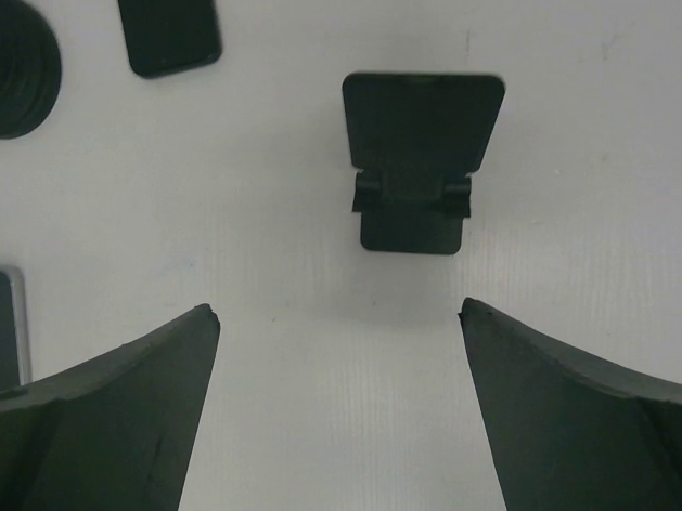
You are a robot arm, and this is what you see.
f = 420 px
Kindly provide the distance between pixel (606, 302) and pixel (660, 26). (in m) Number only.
0.179

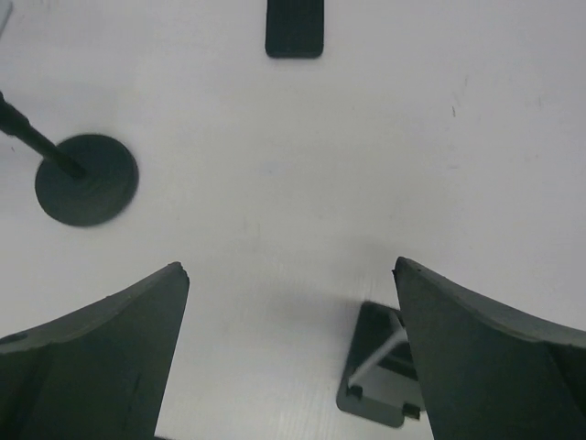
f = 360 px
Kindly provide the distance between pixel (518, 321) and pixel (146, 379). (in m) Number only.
0.103

